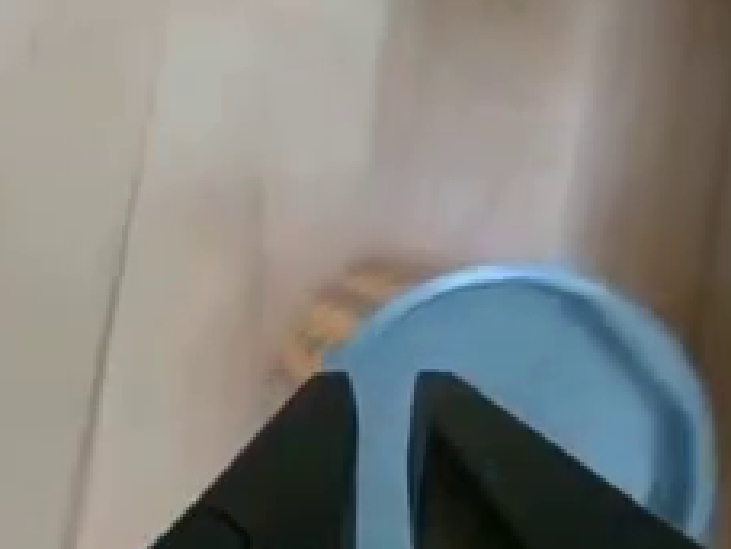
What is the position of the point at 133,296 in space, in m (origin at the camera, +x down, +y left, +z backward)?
(0.004, 0.048, -0.209)

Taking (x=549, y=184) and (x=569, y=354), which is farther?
(x=549, y=184)

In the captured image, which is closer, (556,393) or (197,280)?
(556,393)

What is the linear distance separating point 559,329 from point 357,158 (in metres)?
0.073

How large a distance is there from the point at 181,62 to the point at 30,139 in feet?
0.113

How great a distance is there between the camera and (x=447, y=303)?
6.17 inches

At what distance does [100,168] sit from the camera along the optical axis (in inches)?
8.16

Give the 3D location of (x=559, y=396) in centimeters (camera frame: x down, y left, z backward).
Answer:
(1.8, -2.9, -16.2)

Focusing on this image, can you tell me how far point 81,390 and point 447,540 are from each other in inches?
5.20

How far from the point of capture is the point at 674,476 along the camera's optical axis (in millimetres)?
166

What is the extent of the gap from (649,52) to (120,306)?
0.417 feet

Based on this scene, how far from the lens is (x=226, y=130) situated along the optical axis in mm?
213

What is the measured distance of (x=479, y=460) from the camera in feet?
0.275

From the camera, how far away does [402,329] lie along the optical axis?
0.511ft

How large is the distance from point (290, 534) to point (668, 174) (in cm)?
18.1

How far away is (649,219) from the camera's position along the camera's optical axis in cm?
23.1

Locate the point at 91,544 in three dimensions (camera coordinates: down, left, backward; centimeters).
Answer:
(5.4, 5.6, -20.7)

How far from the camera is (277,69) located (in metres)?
0.215

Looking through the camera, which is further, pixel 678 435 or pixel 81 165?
pixel 81 165

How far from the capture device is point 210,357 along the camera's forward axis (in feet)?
0.694
